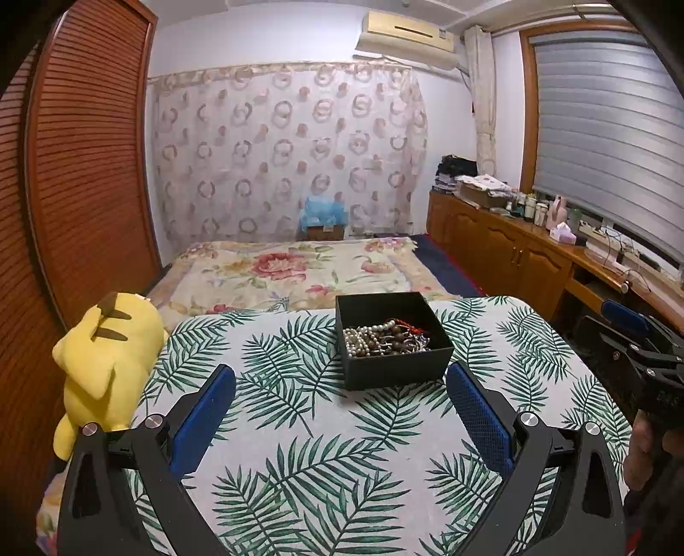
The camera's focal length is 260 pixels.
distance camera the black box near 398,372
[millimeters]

Roughly 286 mm.

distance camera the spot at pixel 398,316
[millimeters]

Roughly 392 mm.

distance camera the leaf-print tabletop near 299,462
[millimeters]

Roughly 214 mm.

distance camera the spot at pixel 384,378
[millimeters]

Roughly 289 mm.

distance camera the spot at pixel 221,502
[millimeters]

Roughly 163 mm.

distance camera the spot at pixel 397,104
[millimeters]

Roughly 1751 mm.

